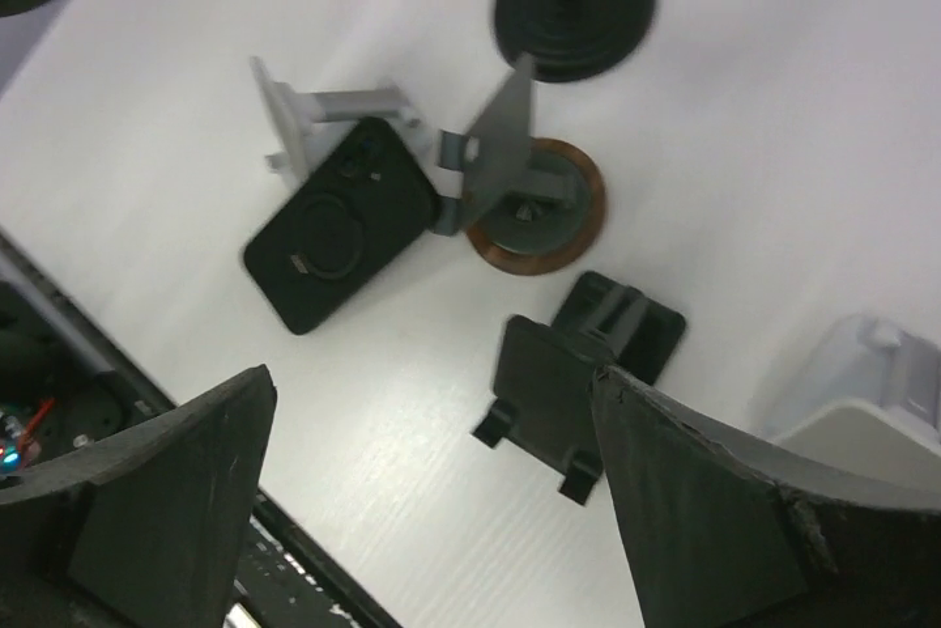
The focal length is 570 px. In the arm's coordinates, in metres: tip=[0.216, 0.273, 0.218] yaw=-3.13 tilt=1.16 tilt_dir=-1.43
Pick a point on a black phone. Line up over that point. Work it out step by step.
Black phone: at (360, 209)
Where the gripper would land: (520, 421)
Gap right in the picture: about -0.092 m
Gap up in the picture: about 0.130 m
Picture right, in the arm's axes = (cos(yaw), sin(yaw)) = (cos(-3.13), sin(-3.13)) = (-1.000, -0.012)
Picture up, in the arm's axes = (-sin(yaw), cos(yaw)) = (0.012, -1.000)
Move = gap right * picture right + gap up * picture up = -0.092 * (-1.000, -0.012) + 0.130 * (0.012, -1.000) = (0.094, -0.129) m
New position = tip + move = (0.216, 0.273) + (0.094, -0.129) = (0.310, 0.144) m
Distance to move = sqrt(0.094^2 + (-0.129)^2) = 0.160 m
Lined up before the move (within 0.02 m)? 0.160 >= 0.02, so no
